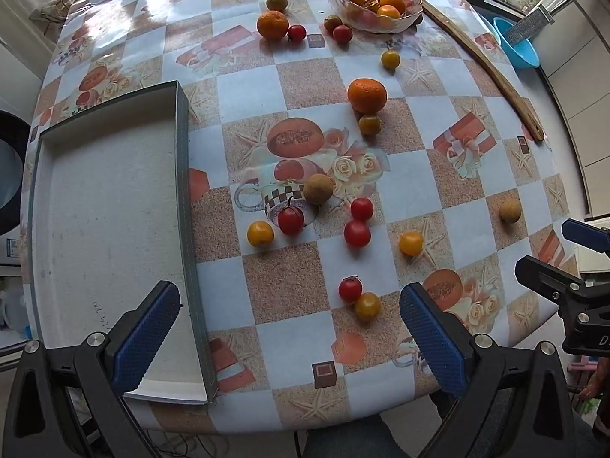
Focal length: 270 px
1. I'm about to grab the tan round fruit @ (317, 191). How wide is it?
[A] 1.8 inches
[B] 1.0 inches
[B]
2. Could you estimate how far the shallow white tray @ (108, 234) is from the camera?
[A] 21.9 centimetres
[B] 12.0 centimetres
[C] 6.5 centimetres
[A]
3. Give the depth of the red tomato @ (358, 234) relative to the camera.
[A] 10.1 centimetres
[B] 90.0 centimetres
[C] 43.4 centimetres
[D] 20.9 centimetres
[D]
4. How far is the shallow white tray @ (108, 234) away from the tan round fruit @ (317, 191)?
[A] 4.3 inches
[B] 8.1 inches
[B]
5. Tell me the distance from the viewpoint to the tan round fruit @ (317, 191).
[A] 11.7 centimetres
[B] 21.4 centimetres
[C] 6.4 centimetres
[B]
